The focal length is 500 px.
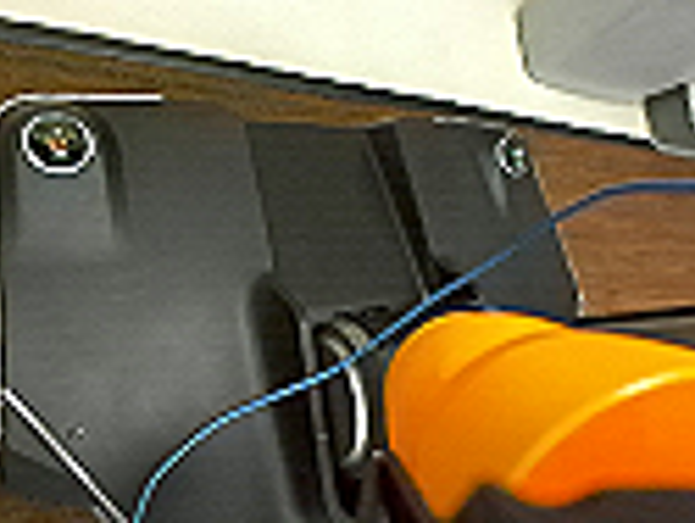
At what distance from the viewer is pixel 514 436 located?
14.1 centimetres

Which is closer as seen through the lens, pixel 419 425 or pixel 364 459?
pixel 419 425

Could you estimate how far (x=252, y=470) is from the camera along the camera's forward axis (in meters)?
0.396

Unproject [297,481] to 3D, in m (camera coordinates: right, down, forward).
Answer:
(-0.040, 0.176, 0.402)

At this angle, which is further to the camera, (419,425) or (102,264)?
(102,264)

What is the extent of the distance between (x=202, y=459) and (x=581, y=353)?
1.040ft

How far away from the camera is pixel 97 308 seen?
39.1cm

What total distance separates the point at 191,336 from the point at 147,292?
0.052 m

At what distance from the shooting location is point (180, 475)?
1.232 ft

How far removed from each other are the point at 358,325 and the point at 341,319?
1.4cm

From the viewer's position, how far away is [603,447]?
0.183 metres

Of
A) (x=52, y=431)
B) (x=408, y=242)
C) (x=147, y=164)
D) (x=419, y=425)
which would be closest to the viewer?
(x=419, y=425)

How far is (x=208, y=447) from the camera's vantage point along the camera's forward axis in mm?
389

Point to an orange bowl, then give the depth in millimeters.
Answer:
[564,403], 140 millimeters

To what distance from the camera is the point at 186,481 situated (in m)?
0.375

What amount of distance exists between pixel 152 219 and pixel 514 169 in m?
0.466

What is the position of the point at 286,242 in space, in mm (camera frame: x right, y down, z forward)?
(-64, -20, 521)

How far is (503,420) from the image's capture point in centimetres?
14.7
